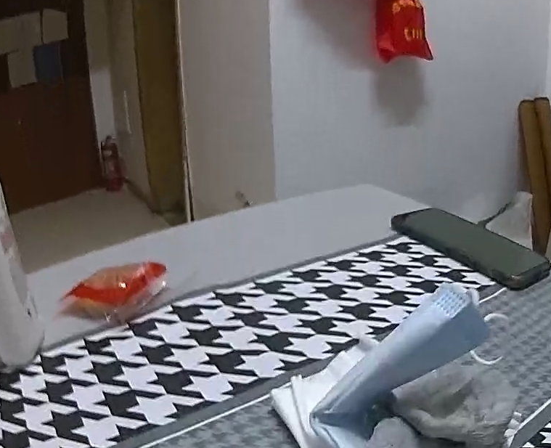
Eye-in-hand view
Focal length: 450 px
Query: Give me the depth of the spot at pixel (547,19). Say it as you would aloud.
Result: one hundred eighty-six centimetres
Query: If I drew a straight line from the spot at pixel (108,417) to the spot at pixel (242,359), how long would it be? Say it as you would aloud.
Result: nine centimetres
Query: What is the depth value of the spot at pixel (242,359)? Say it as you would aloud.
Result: twenty-eight centimetres
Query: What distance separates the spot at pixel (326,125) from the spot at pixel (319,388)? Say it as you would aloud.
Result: one hundred thirty centimetres
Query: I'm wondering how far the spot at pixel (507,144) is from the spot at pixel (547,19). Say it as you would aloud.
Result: seventy-eight centimetres
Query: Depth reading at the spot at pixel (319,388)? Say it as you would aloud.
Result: twenty-three centimetres
